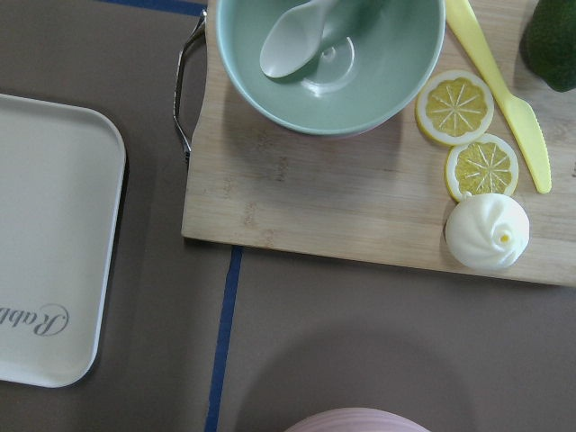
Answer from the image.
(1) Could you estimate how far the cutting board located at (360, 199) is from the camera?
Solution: 325 mm
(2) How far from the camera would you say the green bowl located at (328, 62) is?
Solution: 300 mm
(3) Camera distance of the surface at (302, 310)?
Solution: 336 mm
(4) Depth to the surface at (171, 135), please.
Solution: 329 mm
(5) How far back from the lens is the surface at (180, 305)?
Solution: 334 mm
